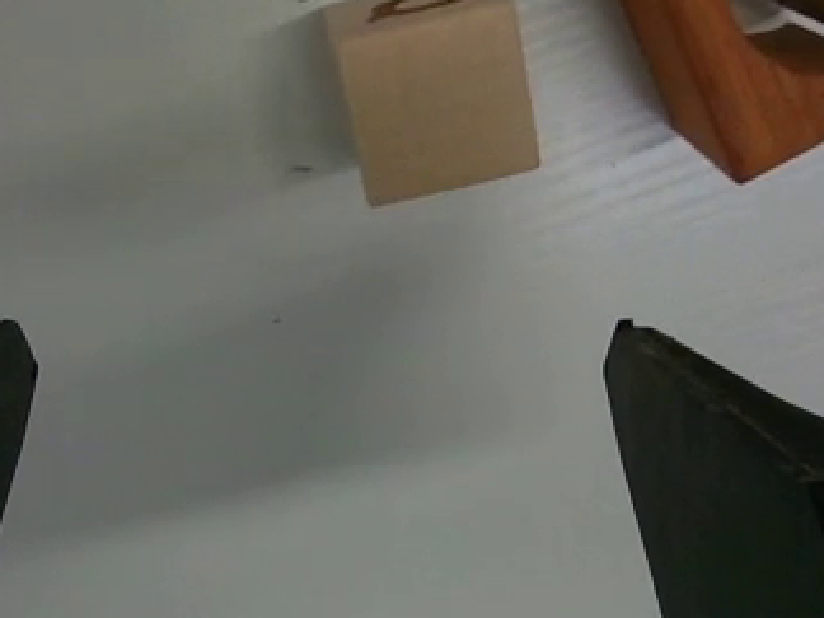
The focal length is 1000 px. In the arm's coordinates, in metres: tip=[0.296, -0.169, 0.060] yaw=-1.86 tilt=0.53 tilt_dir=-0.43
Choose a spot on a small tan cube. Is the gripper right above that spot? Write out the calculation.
Small tan cube: pixel (431, 54)
Going straight down, the gripper lands at: (301, 226)
Error right in the image ≈ 0.021 m
Error up in the image ≈ 0.040 m
Image right, in the arm's axes = (cos(yaw), sin(yaw)) = (cos(-1.86), sin(-1.86)) = (-0.285, -0.958)
Image up, in the arm's axes = (-sin(yaw), cos(yaw)) = (0.958, -0.285)
Move = error right × image right + error up × image up = 0.021 × (-0.285, -0.958) + 0.040 × (0.958, -0.285) = (0.032, -0.032) m
New position = tip + move = (0.296, -0.169) + (0.032, -0.032) = (0.328, -0.201) m
Distance to move = √(0.032² + (-0.032)²) = 0.045 m
Lined up (within 0.02 m)? 0.045 ≥ 0.02, so no
